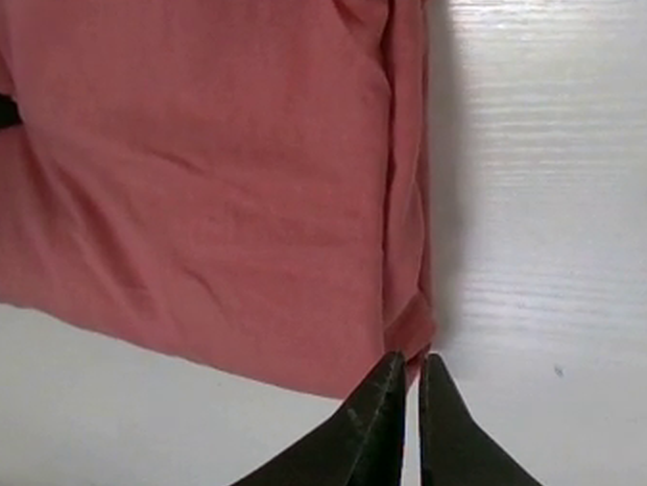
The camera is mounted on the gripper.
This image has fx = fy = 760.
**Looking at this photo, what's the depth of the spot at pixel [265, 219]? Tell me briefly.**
Approximately 29.5 cm.

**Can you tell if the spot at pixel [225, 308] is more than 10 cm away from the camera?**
Yes.

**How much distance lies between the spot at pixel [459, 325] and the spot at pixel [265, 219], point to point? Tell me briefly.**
roughly 9.0 cm

